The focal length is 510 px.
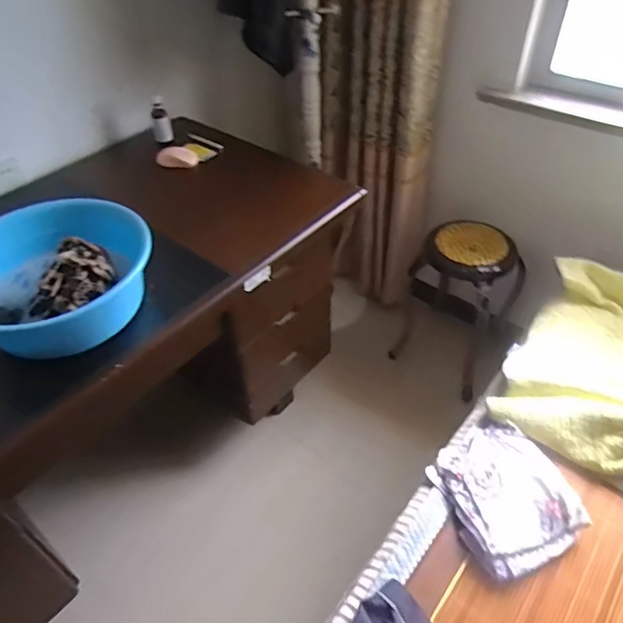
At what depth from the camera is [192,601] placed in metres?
1.433

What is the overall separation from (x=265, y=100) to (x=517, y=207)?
0.946 meters

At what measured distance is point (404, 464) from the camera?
5.535ft

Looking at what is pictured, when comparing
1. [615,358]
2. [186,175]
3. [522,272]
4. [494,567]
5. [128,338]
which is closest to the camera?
[494,567]

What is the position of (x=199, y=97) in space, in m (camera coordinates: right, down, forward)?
(-0.355, -0.679, 1.624)

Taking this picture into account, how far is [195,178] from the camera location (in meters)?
1.346

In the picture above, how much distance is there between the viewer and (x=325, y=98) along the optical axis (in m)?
1.643

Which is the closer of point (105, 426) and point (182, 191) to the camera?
point (105, 426)

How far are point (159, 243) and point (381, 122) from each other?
2.549ft

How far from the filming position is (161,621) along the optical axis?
1385 mm

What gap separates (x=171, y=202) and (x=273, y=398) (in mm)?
623

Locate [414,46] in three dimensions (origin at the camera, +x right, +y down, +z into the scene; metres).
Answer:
(0.272, -0.702, 1.355)

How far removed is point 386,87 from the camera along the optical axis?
59.31 inches

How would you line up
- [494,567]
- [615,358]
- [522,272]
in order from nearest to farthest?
[494,567]
[615,358]
[522,272]

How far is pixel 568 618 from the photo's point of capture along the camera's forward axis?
830mm

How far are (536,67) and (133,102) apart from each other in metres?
1.133

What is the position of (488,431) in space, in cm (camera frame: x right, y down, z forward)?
(36.4, 24.7, 105.2)

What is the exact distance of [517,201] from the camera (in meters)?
1.718

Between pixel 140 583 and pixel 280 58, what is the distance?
4.835 feet

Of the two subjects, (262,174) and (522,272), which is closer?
(262,174)

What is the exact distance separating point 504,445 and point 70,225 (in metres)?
0.957

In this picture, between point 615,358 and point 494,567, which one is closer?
point 494,567

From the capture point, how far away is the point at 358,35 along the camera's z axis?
4.821 ft
